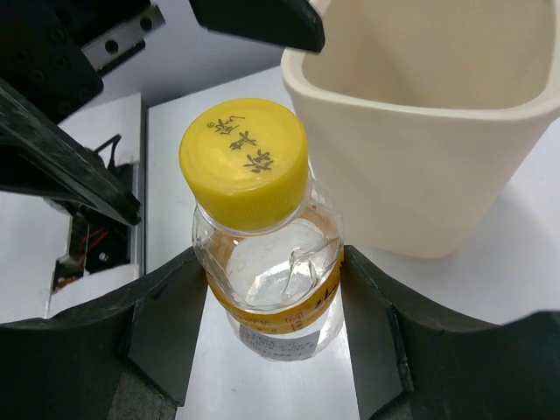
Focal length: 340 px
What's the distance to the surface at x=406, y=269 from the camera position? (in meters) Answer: The camera is 0.432 m from the surface at x=406, y=269.
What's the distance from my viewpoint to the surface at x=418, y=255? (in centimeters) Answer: Roughly 42.3 cm.
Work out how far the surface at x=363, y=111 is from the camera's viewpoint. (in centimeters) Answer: Roughly 23.4 cm from the viewpoint.
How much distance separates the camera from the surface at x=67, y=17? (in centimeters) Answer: I'd estimate 13.6 cm.
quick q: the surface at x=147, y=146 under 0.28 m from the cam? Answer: no
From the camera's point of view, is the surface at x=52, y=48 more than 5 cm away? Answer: yes
